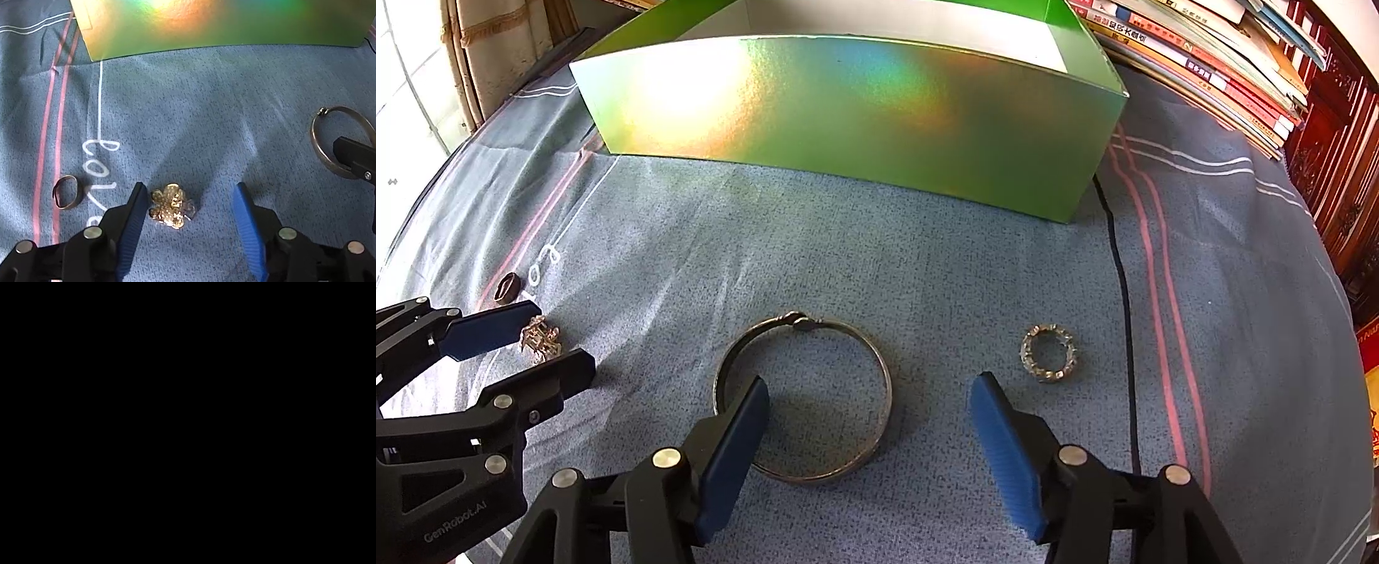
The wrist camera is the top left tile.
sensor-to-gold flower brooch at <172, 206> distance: 0.118 m
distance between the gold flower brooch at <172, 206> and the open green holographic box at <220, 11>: 0.136 m
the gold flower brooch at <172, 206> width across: 0.024 m
